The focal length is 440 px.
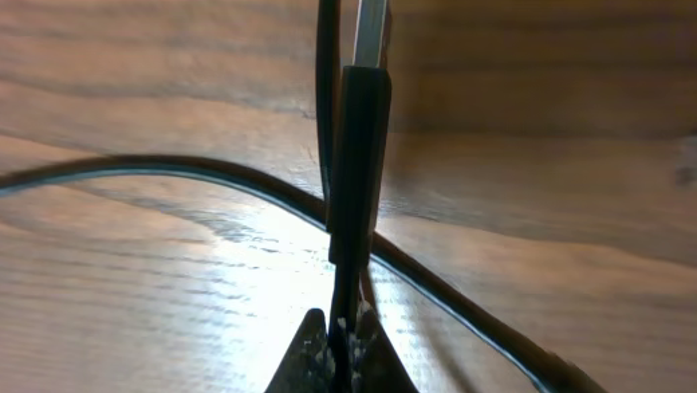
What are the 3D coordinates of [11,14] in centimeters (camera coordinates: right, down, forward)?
(-10.5, -5.7, 12.9)

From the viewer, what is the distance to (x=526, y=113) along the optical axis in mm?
119

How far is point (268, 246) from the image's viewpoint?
0.141 meters

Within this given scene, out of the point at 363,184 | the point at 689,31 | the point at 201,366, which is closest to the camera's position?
the point at 363,184

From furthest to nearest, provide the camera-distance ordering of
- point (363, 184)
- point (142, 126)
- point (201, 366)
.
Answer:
point (201, 366) → point (142, 126) → point (363, 184)

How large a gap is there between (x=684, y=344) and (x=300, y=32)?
0.471 feet

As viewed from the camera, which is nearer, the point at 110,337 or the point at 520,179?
the point at 520,179

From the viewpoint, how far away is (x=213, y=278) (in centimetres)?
14.7

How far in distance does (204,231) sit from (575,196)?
11.3 centimetres

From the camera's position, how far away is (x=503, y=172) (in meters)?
0.124

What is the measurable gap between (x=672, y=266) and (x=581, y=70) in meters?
0.062

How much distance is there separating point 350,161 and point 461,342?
85 mm

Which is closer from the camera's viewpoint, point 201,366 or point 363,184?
point 363,184

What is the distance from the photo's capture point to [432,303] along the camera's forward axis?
13.9 centimetres

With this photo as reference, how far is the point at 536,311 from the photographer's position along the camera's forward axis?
13.5 centimetres

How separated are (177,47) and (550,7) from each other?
103 millimetres

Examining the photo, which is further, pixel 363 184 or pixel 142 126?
pixel 142 126

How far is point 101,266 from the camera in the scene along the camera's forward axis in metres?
0.152

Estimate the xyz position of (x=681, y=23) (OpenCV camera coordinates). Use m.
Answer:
(0.081, -0.042, 0.108)

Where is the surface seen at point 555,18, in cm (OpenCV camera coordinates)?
(5.2, -4.5, 11.1)

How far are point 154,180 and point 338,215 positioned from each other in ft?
0.263

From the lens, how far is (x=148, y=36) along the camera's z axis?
0.126 metres

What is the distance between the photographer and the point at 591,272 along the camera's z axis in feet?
0.425
